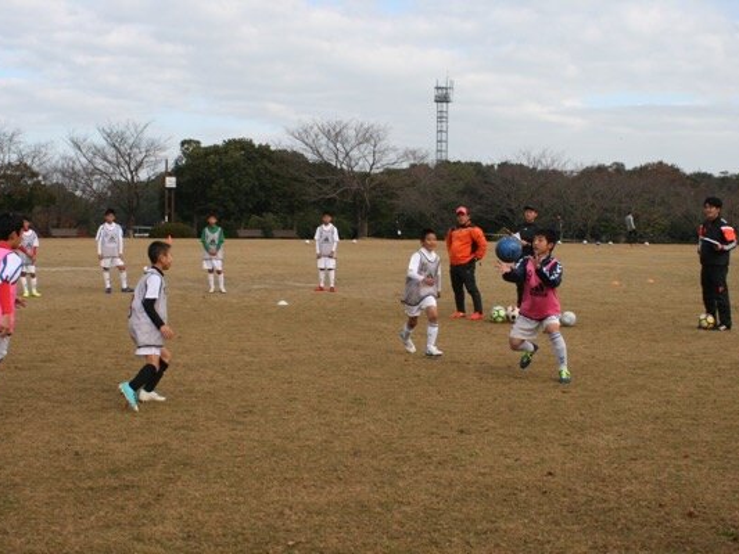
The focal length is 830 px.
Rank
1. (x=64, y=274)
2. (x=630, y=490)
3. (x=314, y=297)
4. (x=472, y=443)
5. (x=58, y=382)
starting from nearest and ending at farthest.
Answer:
1. (x=630, y=490)
2. (x=472, y=443)
3. (x=58, y=382)
4. (x=314, y=297)
5. (x=64, y=274)

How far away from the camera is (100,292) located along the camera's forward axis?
19559mm

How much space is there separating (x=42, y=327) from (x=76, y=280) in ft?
31.8

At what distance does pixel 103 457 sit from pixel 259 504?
1.67m

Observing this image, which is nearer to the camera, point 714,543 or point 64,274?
point 714,543

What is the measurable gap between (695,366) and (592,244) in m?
45.4

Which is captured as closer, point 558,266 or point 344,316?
point 558,266

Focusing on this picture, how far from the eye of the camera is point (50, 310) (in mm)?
15892

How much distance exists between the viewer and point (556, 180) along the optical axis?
197ft

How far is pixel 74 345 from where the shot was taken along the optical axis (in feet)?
38.4

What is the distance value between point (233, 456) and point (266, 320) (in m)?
8.38

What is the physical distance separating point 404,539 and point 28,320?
37.6ft

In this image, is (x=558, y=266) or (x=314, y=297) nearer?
(x=558, y=266)

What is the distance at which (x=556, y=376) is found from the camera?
961cm

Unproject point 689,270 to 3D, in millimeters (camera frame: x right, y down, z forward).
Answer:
(11247, -219, 29148)

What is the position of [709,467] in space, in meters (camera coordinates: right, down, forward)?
(2.50, 1.40, 6.11)

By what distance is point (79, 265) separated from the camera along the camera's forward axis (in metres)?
29.0

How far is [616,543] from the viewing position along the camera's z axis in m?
4.73

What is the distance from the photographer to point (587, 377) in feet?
31.4

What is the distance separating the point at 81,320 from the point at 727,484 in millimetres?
11477

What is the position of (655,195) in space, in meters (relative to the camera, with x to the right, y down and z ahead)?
(21.12, -6.00, 61.40)

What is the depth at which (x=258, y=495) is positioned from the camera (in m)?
5.48

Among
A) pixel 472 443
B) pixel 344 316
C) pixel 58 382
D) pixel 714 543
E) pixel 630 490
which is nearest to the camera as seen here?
pixel 714 543
